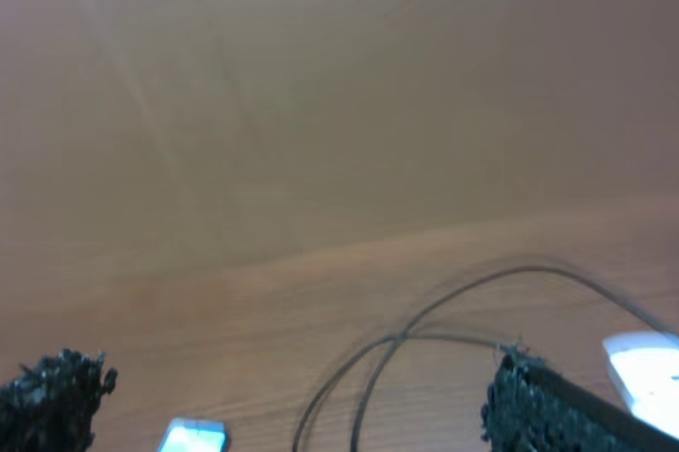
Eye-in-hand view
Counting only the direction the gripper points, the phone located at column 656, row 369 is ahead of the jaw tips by 17.1 centimetres.
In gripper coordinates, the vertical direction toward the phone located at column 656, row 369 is down.
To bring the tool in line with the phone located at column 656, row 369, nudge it right.
